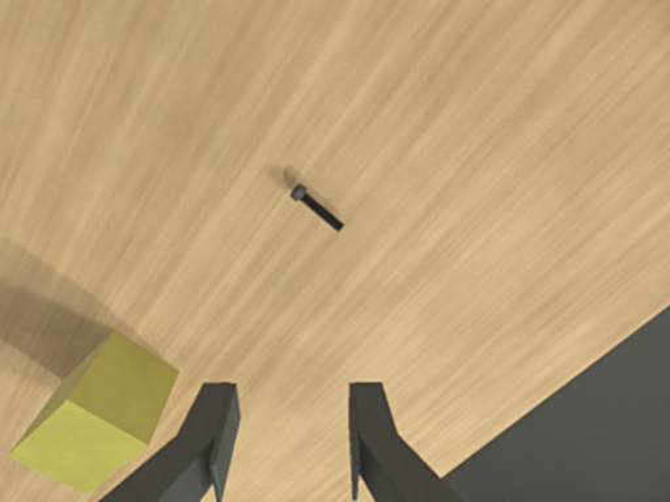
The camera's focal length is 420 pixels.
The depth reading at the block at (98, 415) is 18.6cm.
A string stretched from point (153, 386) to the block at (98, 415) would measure 3.3cm.
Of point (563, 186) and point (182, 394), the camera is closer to point (563, 186).
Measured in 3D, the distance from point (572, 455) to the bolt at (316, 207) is 205.2cm.
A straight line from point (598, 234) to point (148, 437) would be 23.4cm long.
